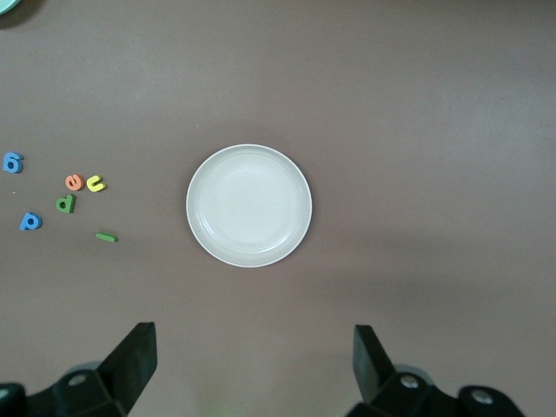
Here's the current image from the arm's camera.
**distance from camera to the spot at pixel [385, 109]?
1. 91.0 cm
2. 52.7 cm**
2.

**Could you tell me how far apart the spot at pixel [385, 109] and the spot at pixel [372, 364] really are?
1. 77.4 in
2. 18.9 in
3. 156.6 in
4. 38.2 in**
2.

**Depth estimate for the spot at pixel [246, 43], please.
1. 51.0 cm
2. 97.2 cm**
1.

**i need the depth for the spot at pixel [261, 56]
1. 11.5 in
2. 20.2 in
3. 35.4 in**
2.

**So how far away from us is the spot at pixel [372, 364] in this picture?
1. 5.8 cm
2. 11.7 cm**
2.

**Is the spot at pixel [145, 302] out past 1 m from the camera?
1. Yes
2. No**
2.

